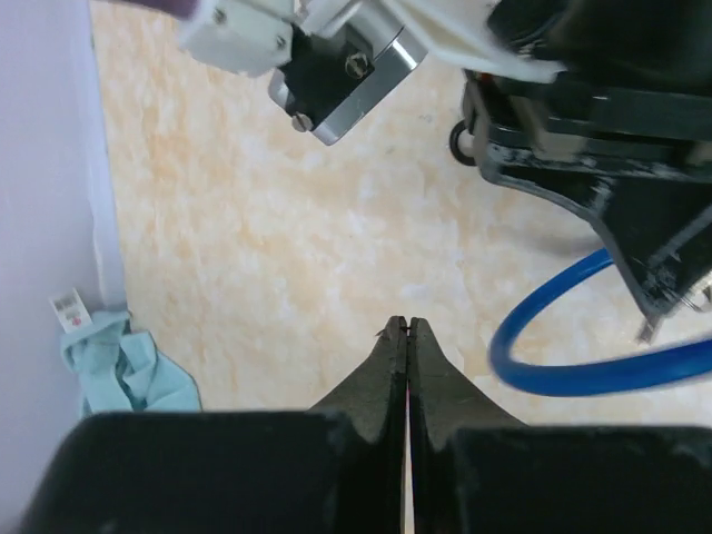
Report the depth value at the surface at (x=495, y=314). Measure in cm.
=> 35.4 cm
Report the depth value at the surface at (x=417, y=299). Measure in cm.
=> 39.0 cm
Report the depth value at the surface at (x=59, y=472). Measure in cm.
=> 3.4 cm
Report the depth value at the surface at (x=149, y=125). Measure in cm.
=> 51.6 cm
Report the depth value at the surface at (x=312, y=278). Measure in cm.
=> 44.9 cm
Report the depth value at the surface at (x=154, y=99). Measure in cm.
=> 50.1 cm
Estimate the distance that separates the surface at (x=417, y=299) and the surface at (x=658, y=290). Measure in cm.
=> 22.8 cm
